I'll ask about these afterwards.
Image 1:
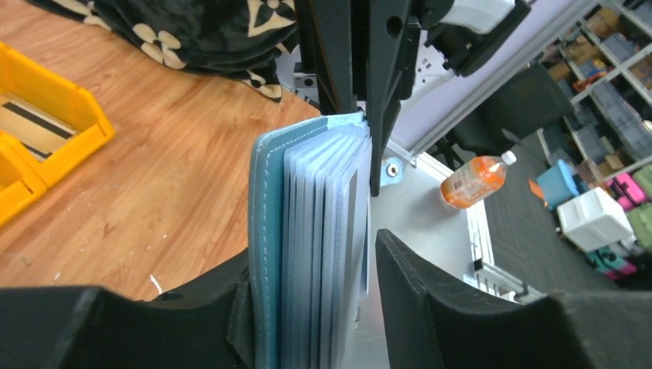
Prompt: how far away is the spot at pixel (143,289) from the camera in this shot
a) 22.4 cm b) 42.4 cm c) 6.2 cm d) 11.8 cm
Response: b

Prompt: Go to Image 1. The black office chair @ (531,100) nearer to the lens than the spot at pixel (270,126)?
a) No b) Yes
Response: a

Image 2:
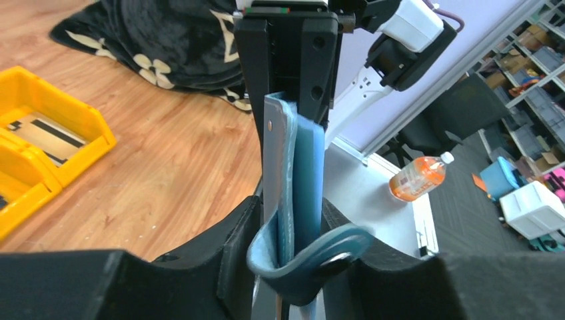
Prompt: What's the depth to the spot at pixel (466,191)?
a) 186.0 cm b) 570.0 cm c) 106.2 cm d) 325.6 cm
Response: d

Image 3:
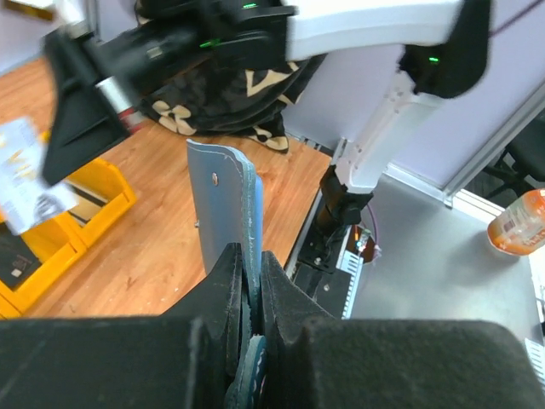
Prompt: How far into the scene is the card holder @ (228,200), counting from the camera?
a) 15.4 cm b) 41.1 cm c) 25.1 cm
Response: a

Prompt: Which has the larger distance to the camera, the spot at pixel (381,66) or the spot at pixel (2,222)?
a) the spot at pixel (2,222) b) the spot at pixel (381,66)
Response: b

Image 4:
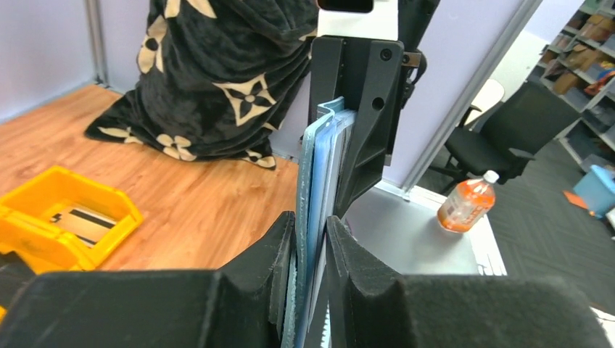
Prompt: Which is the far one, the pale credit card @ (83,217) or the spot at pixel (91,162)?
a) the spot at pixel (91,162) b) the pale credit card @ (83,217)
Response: a

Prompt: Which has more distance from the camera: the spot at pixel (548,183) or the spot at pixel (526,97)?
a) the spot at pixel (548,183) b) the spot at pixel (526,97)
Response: a

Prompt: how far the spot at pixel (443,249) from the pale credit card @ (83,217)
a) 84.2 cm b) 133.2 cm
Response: a

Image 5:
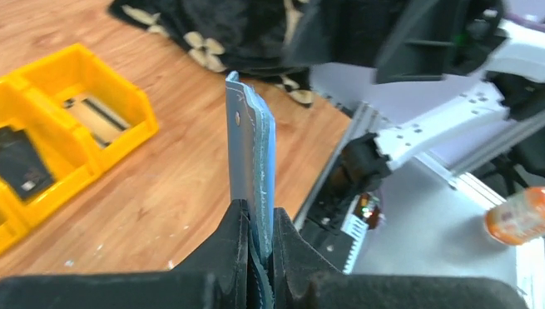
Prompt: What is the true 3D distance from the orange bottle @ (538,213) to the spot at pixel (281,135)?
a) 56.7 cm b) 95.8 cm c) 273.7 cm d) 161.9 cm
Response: a

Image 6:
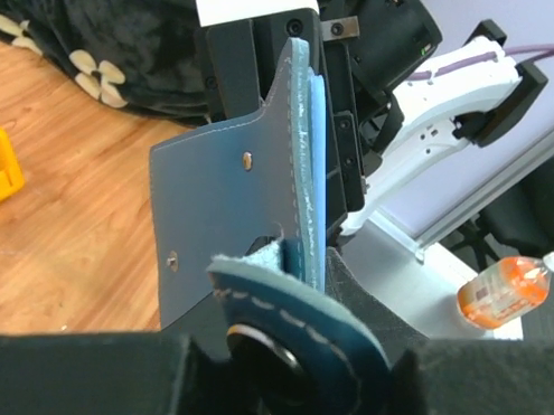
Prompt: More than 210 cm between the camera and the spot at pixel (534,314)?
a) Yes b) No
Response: a

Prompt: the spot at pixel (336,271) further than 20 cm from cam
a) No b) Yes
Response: a

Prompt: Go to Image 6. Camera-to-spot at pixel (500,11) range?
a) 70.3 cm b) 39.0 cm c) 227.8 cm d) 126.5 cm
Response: a

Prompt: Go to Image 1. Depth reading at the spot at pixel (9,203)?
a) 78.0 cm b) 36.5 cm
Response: b

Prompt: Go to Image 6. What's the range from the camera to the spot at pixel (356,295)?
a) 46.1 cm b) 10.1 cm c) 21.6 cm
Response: b

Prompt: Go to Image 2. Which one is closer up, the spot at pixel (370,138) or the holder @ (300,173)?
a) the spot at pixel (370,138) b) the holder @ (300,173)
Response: b

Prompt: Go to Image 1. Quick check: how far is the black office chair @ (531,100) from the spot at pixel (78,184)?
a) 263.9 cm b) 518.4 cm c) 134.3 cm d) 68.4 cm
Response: a

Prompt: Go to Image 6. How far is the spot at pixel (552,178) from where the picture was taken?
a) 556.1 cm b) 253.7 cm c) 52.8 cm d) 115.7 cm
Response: b

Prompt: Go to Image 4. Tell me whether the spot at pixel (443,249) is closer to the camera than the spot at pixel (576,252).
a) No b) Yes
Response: b

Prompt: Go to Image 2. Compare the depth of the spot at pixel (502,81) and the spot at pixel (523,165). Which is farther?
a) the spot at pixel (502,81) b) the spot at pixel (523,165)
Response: a

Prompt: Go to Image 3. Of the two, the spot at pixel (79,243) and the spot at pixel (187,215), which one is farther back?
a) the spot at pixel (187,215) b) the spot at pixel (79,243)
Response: a

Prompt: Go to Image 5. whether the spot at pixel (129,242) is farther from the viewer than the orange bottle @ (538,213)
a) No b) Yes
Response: a

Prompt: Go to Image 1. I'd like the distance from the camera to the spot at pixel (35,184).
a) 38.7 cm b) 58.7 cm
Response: a

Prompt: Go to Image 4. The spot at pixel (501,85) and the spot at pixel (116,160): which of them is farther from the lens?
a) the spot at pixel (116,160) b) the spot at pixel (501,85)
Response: b

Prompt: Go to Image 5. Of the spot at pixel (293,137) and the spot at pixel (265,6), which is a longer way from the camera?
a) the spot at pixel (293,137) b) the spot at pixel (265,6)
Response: a

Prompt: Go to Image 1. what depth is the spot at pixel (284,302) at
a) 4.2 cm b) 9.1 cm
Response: b

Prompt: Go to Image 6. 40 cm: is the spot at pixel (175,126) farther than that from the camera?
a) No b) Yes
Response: b

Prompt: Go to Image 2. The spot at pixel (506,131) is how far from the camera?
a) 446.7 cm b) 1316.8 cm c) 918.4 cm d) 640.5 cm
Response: a

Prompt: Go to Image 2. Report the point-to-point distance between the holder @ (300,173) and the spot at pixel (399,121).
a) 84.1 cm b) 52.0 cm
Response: a

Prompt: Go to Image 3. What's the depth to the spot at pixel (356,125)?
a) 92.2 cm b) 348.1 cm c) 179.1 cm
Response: a

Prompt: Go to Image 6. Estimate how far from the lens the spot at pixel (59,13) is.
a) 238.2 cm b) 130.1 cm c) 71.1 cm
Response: c

